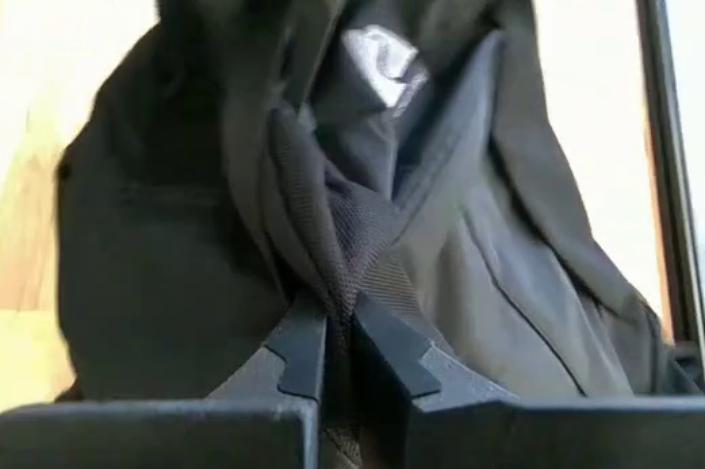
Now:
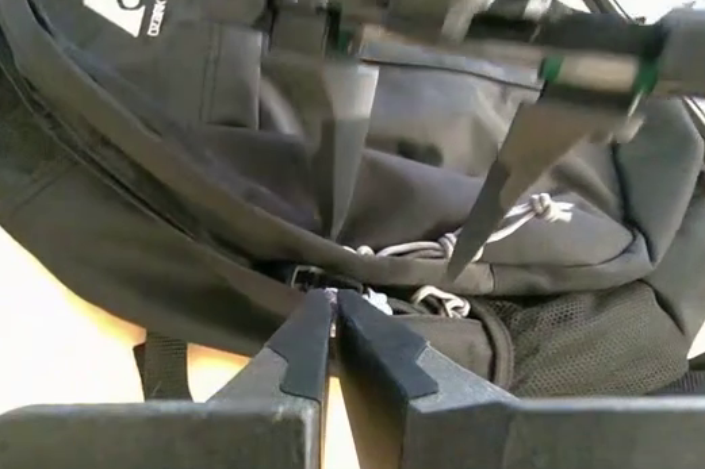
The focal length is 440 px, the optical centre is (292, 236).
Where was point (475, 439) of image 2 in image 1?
on the gripper
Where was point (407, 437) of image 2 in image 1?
on the gripper
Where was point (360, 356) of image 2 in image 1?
on the gripper
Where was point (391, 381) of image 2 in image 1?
on the gripper
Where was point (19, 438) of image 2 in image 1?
on the gripper
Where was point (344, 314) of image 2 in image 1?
on the gripper
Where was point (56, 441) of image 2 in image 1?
on the gripper
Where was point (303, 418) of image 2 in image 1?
on the gripper
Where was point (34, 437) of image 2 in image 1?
on the gripper
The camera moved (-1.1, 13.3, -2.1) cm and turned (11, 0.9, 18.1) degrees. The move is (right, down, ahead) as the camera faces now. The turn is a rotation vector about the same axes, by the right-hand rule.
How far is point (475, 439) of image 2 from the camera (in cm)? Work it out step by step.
In image 1: it moves with the camera, so can't triangulate
Estimated depth ≈ 4.0 cm
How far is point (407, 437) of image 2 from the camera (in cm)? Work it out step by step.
In image 1: it moves with the camera, so can't triangulate
Estimated depth ≈ 5.7 cm
